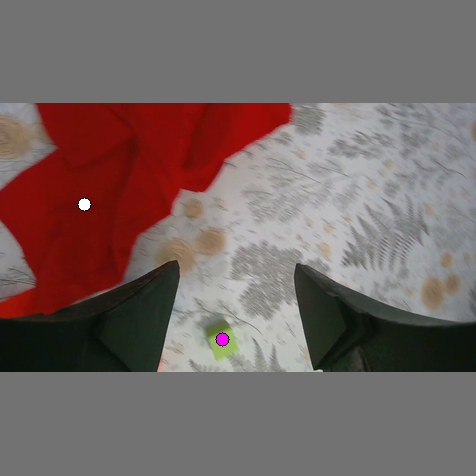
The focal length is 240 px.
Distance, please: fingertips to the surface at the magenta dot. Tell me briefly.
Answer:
Estimated at 0.121 m.
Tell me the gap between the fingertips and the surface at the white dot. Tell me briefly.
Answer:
Estimated at 0.159 m.
